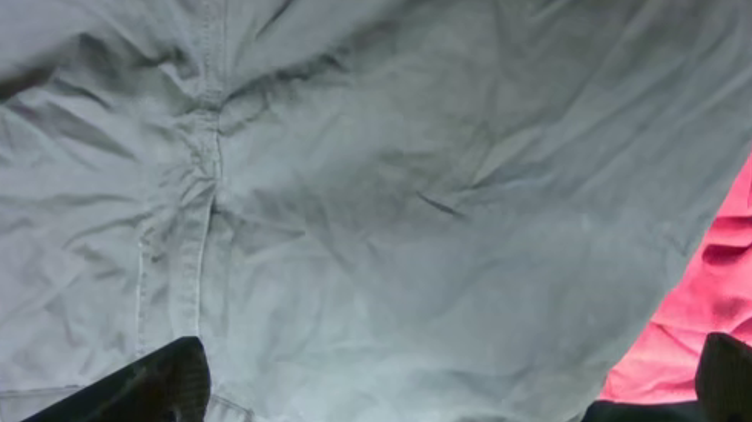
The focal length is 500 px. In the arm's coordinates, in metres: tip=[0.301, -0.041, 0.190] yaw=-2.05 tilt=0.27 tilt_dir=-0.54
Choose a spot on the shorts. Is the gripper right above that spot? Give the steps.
Shorts: at (421, 183)
Spot straight below the gripper: (444, 205)
Error right in the image ≈ -0.012 m
Error up in the image ≈ 0.013 m
Image right, in the arm's axes = (cos(yaw), sin(yaw)) = (cos(-2.05), sin(-2.05)) = (-0.461, -0.887)
Image up, in the arm's axes = (-sin(yaw), cos(yaw)) = (0.887, -0.461)
Move = error right * image right + error up * image up = -0.012 * (-0.461, -0.887) + 0.013 * (0.887, -0.461) = (0.017, 0.005) m
Goal = tip + move = (0.301, -0.041) + (0.017, 0.005) = (0.318, -0.036) m
Distance to move = sqrt(0.017^2 + 0.005^2) = 0.018 m
Lined up (within 0.02 m)? 0.018 < 0.02, so yes
